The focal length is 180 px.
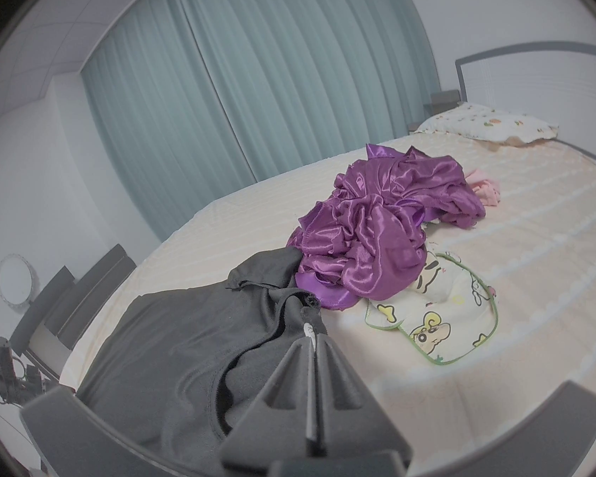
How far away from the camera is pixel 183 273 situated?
1.515 ft

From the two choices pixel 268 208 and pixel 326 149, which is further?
pixel 326 149

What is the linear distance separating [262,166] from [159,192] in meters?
1.26

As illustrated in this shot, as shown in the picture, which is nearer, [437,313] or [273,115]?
[437,313]

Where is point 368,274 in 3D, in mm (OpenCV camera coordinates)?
(59, 30, 144)

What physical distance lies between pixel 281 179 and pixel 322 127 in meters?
0.65

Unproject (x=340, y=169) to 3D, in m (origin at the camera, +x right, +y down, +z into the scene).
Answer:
(0.176, -0.291, 0.738)

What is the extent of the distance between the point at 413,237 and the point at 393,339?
0.10m

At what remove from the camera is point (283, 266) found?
259 millimetres

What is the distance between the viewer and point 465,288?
136 mm

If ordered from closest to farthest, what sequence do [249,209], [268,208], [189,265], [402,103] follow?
1. [189,265]
2. [268,208]
3. [249,209]
4. [402,103]

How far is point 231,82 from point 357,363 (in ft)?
5.79

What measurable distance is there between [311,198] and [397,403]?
20.70 inches

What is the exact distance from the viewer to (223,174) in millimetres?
1583

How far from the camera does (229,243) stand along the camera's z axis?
509 millimetres

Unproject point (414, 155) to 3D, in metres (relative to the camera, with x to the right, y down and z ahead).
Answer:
(0.217, -0.158, 0.290)

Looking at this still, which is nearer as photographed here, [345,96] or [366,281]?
[366,281]

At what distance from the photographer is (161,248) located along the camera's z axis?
32.63 inches

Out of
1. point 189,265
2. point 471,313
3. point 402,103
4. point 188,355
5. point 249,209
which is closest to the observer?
point 471,313

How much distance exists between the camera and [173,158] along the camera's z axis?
1527 mm

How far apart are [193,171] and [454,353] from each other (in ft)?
6.63

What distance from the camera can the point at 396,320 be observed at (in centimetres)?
14.1

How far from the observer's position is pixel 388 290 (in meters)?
0.14
